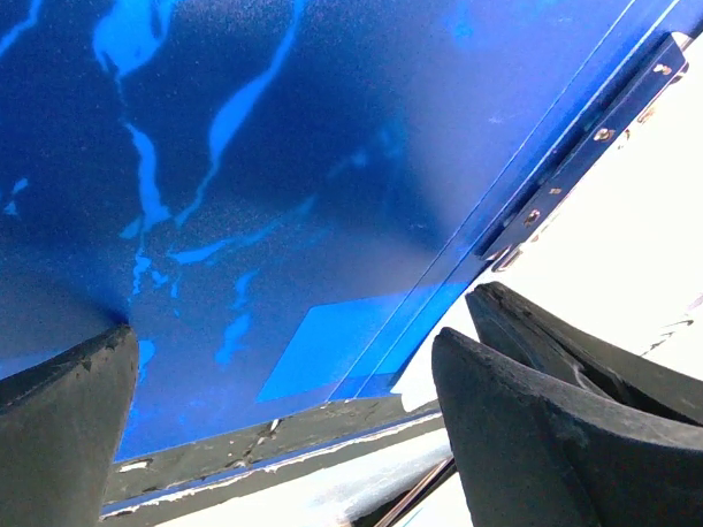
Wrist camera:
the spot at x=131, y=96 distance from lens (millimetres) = 89
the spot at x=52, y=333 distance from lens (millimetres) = 125
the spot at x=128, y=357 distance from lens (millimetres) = 133
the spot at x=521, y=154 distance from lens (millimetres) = 175
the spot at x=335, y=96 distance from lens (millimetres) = 115
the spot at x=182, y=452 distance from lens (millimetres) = 245
